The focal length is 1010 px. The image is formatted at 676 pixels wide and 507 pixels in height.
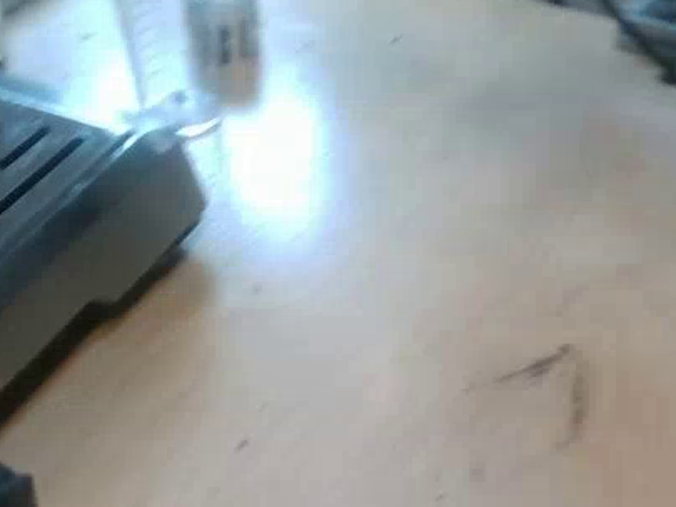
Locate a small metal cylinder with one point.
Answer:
[222,14]

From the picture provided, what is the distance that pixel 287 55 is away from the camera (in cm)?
58.3

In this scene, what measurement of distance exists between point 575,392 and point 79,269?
0.192 m

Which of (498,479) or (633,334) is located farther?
(633,334)

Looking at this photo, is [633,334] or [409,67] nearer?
[633,334]

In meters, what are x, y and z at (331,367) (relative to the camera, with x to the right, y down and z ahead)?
(-0.003, 0.045, 0.396)

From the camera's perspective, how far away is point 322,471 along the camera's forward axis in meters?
0.357

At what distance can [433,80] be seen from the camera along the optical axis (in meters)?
0.566

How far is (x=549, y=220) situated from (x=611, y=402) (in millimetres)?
114

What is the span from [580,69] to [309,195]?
198mm

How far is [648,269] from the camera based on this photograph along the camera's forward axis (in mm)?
446

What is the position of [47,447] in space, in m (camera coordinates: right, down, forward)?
(-0.102, 0.069, 0.363)

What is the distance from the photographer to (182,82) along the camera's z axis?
505mm

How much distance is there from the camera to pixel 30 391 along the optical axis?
0.383m

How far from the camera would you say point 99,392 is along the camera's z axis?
383 millimetres

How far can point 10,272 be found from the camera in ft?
1.148

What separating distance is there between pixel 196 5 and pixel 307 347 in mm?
174

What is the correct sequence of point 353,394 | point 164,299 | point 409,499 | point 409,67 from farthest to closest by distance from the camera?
point 409,67, point 164,299, point 353,394, point 409,499
